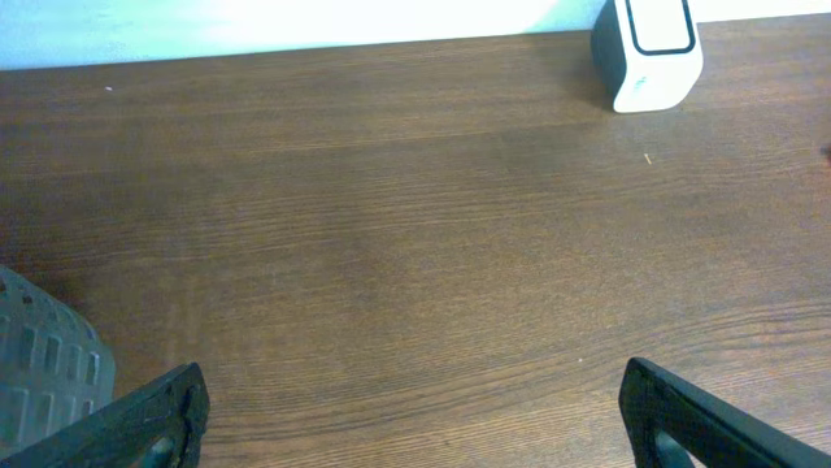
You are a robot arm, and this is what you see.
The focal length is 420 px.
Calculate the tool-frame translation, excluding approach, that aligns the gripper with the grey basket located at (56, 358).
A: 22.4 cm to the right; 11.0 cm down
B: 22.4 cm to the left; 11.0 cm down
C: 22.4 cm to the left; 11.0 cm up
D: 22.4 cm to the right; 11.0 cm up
B
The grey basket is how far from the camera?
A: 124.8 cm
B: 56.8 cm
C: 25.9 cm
C
